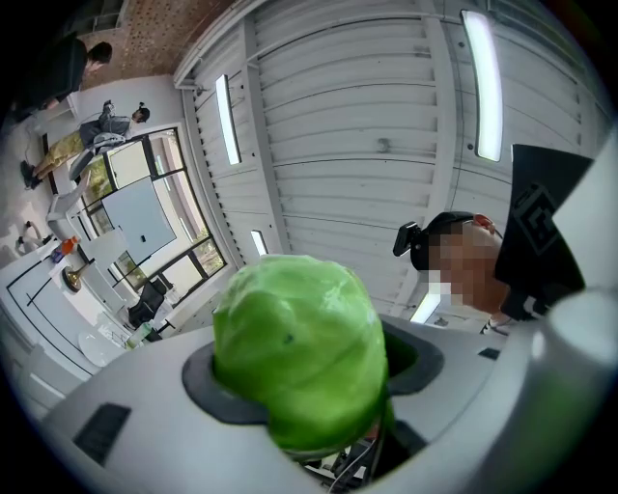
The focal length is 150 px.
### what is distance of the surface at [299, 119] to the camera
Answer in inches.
49.3 in

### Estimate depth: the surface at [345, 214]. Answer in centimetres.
165.3 cm

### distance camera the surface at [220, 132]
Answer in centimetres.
177.0 cm

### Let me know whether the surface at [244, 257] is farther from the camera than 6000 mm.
Nope

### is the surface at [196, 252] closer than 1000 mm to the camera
Nope

